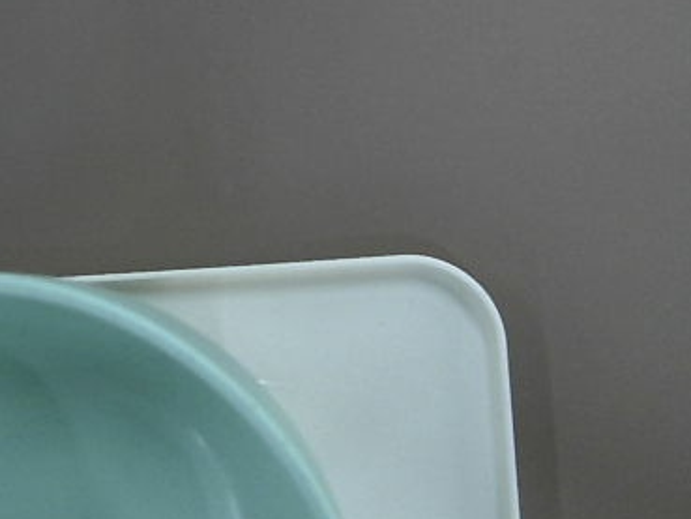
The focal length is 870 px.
From this vantage point, how far off is the held bowl at [4, 467]? A rough figure will do.
Answer:
around 0.21 m
From this vantage point, how far off is the spot at pixel [396, 296]? A rough figure will do.
Answer:
around 0.33 m
From this vantage point, how far off is the spot at pixel [313, 448]? A rough figure will do.
Answer:
around 0.34 m
From this vantage point, how far off is the spot at pixel [557, 439]? A rough figure will do.
Answer:
around 0.34 m
From this vantage point, how far off is the spot at pixel [549, 81]? A rough figure will do.
Answer:
around 0.32 m
From this vantage point, how far off is the spot at pixel [358, 296]? A rough figure will do.
Answer:
around 0.33 m
How far does the spot at pixel [132, 223] lie from the point of view of this shot? A rough figure will do.
Answer:
around 0.34 m
Is the camera more than 0.4 m away from the spot at pixel [171, 32]? Answer yes or no.
Answer:
no
